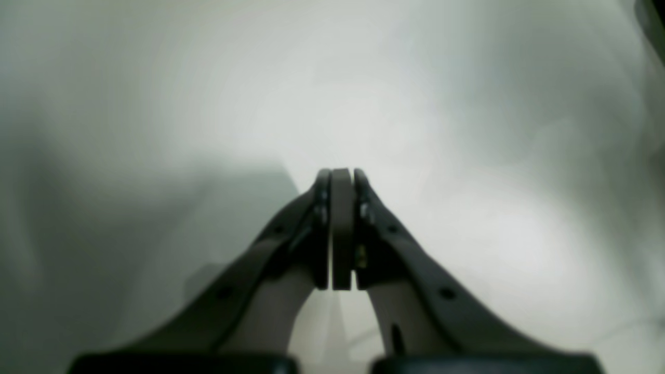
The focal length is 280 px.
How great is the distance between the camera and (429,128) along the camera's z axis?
0.155 m

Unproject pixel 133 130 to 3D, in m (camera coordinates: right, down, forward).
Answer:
(-0.118, -0.035, 0.161)

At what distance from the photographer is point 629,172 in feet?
0.494

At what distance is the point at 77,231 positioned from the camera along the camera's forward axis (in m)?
0.157

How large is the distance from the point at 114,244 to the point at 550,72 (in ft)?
0.863

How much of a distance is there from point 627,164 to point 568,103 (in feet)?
0.151

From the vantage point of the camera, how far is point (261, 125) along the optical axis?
159mm

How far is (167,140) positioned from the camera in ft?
0.522

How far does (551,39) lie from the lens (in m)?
0.152

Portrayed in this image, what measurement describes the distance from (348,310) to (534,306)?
0.096 meters

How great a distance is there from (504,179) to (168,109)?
19.2 cm

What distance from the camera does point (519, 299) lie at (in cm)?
14.6

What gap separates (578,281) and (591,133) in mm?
80

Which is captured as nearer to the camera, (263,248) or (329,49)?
(263,248)

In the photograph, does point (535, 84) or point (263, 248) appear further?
point (535, 84)

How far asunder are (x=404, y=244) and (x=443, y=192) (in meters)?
0.084

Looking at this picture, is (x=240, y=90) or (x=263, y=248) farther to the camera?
(x=240, y=90)

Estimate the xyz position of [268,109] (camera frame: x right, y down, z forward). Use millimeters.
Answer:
(-39, -45, 159)

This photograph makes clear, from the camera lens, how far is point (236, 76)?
16.0cm

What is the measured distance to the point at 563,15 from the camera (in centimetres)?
15.6

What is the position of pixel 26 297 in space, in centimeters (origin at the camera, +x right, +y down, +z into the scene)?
(-17.8, 6.1, 15.7)
